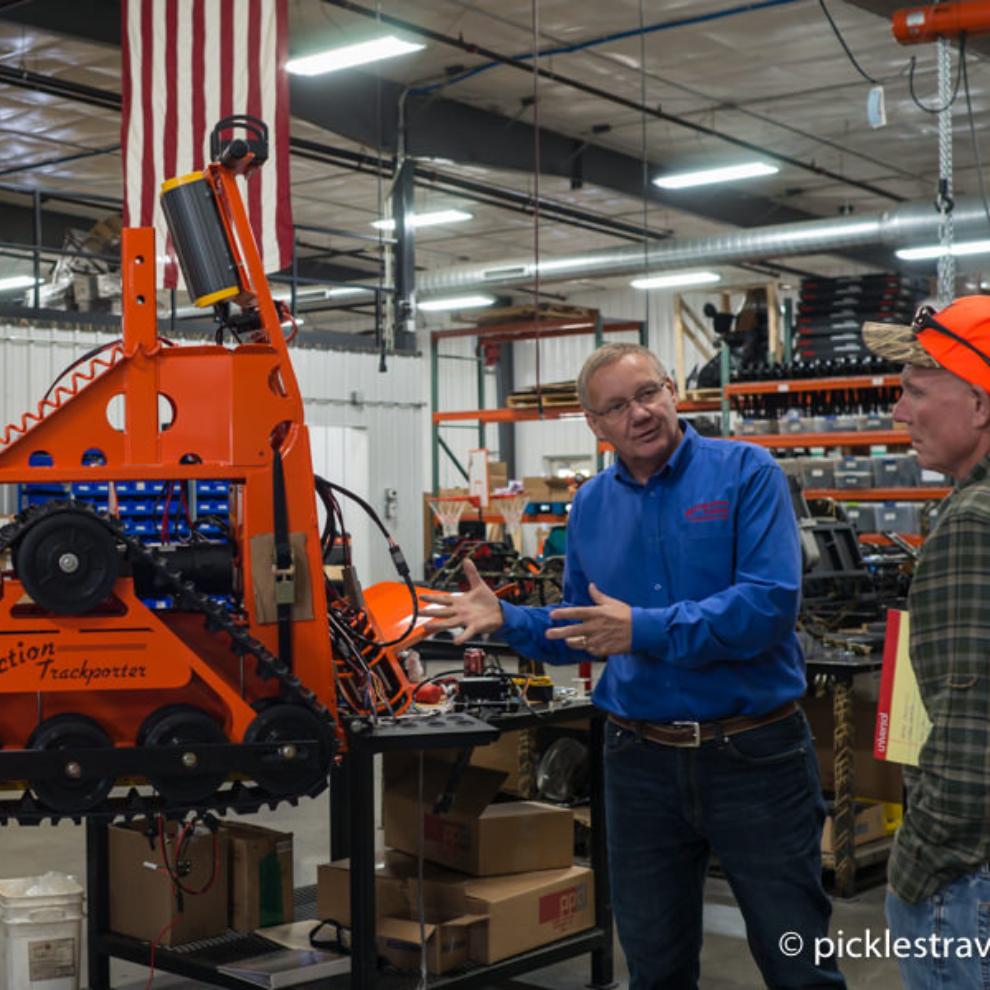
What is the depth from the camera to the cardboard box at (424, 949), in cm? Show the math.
Opposite edges: (377, 926), (483, 925)
True size parallel to the image plane ≈ 30.9 cm
Apparent size = √((483 − 377)² + (926 − 925)²) = 106 px
Focal length ≈ 1350 px
Depth = focal length × true size / apparent size = 1350 × 30.9 / 106 = 393.5 cm
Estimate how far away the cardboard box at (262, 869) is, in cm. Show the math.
Opposite edges: (242, 822), (251, 931)
True size parallel to the image plane ≈ 34.5 cm
Apparent size = √((251 − 242)² + (931 − 822)²) = 109 px
Depth = focal length × true size / apparent size = 1350 × 34.5 / 109 = 427.3 cm
